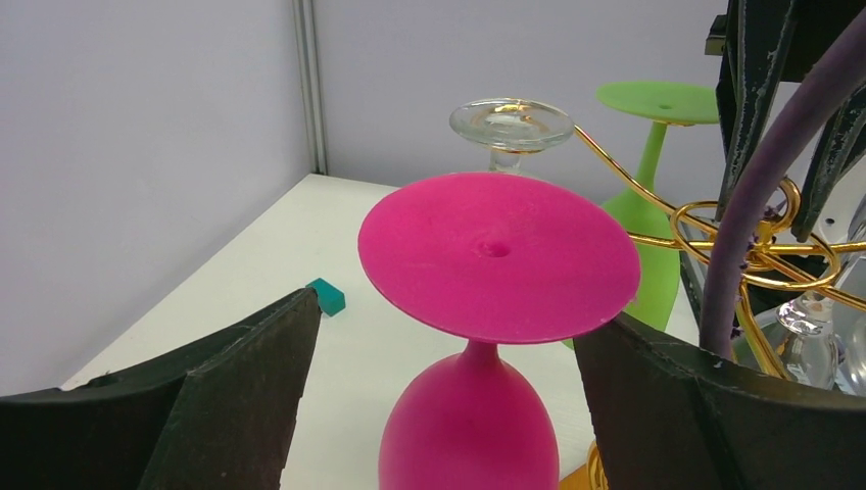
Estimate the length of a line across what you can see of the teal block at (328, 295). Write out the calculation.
Actual size ≈ 5.4 cm
Edges: (317, 279), (339, 311)
Size in pixels = √((339 − 317)² + (311 − 279)²) = 39 px
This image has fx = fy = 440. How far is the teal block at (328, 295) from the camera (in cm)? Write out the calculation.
Depth = focal length × actual size / size in pixels = 440 × 5.4 / 39 = 60.9 cm
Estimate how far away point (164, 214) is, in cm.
58.2
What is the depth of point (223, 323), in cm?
55.2
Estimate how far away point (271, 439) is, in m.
0.110
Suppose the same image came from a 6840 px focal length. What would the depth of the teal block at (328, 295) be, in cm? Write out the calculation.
Depth = focal length × actual size / size in pixels = 6840 × 5.4 / 39 = 947.1 cm
